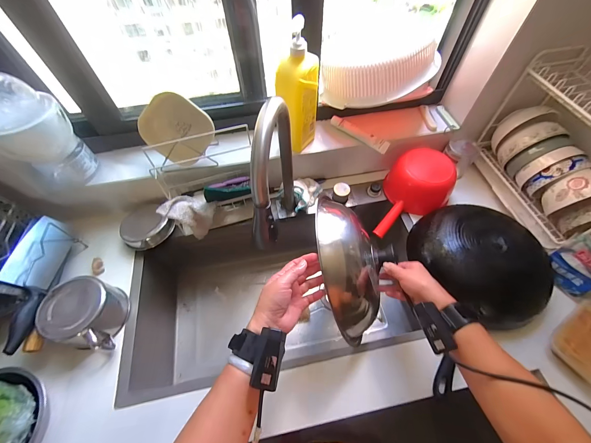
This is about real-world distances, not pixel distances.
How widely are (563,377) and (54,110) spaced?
1189mm

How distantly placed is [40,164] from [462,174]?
1138mm

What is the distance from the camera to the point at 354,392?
0.530 metres

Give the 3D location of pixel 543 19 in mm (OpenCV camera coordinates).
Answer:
(617, -503, 661)

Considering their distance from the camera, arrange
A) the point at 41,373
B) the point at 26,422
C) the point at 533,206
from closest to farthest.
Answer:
the point at 26,422 < the point at 41,373 < the point at 533,206

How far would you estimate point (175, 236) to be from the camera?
72.6 cm

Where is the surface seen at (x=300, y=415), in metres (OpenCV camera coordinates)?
(0.010, 0.374, 0.512)

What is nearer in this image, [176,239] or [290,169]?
[290,169]

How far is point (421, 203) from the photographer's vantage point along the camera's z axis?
2.423ft

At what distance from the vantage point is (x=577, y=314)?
1.865ft

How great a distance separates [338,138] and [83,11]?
0.625 meters

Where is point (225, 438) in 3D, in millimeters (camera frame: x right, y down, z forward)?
(-80, 249, 304)

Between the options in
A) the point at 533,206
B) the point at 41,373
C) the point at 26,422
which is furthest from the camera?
the point at 533,206

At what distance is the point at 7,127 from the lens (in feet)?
1.774

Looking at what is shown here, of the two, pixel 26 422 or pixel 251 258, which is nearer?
pixel 26 422

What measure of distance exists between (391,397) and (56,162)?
3.046 feet

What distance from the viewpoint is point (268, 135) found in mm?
393

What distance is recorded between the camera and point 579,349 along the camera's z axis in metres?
0.526

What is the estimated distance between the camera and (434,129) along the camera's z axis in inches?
29.57

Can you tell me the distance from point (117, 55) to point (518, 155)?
101.2 centimetres

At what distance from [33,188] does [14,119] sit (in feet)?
0.641

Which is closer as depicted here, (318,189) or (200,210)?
(200,210)

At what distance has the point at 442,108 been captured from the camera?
2.564ft
